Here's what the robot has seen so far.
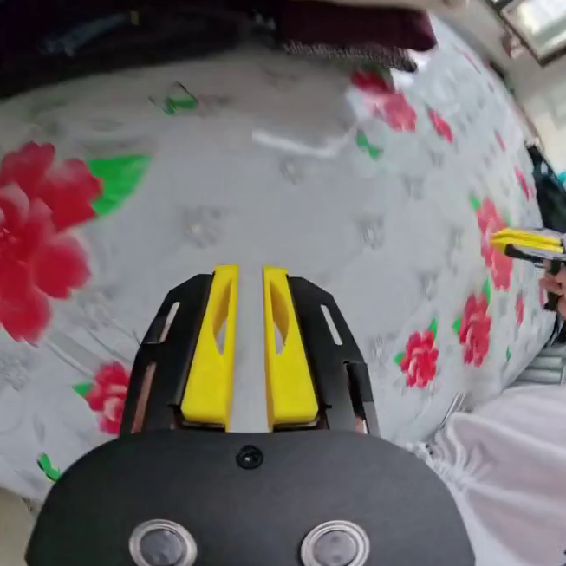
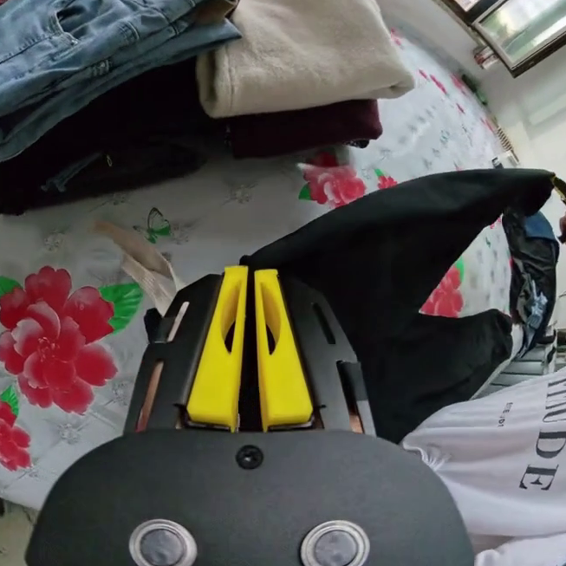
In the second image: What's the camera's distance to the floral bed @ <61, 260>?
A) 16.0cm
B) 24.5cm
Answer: B
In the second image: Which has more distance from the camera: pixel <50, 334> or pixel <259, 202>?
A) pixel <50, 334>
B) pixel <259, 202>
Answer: B
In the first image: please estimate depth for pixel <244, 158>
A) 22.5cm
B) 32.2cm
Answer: A
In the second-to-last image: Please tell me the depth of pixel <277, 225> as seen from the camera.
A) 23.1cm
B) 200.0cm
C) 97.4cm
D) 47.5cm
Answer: A
